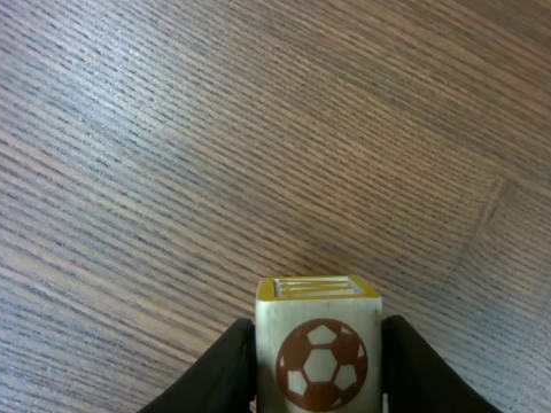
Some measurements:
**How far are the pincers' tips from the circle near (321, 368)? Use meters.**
0.020

